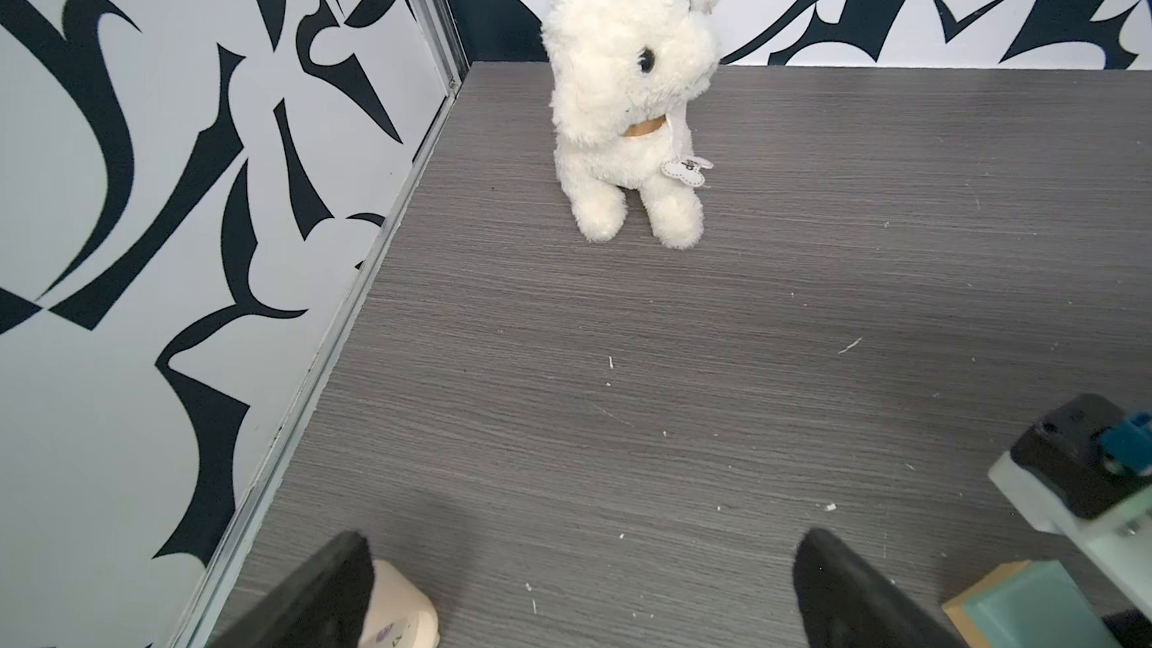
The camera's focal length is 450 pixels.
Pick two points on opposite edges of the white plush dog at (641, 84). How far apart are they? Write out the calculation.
Physical span ≈ 10.3 cm
Opposite edges: (555, 84), (708, 84)
Apparent span = 708 - 555 = 153 px
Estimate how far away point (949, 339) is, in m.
0.341
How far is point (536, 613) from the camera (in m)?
0.285
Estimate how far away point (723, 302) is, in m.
0.381
